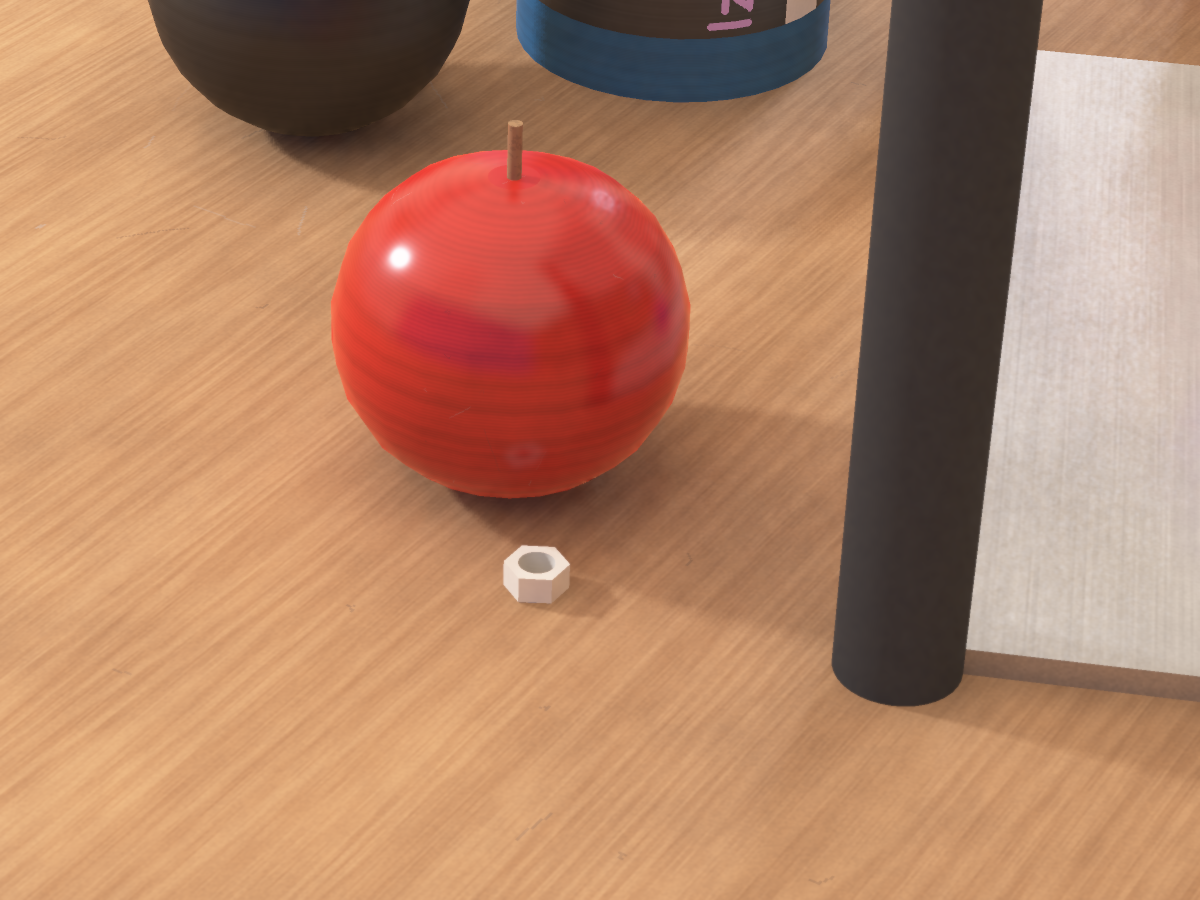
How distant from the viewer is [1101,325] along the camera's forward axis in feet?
2.028

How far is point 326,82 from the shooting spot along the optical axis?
2.129 ft

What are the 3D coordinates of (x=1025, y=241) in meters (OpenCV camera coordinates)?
(0.084, -0.041, 0.644)

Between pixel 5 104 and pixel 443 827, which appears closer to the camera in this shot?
pixel 443 827

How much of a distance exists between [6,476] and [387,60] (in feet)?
0.426

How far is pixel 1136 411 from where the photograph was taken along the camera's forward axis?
593mm

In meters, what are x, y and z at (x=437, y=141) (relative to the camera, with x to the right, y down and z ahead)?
(-0.034, -0.064, 0.682)

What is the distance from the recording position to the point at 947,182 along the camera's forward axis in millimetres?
473

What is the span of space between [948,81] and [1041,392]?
0.143m

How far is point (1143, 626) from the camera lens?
0.537 m

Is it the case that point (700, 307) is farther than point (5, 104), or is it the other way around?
point (5, 104)

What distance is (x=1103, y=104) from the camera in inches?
27.38

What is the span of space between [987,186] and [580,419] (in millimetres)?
97

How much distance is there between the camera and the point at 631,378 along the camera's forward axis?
545mm

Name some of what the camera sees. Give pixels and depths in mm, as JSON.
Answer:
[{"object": "nut", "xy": [536, 574], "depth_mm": 543}]

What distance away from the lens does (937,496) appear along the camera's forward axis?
0.503 meters

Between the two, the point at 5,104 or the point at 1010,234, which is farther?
the point at 5,104

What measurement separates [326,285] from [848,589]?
15.4 centimetres
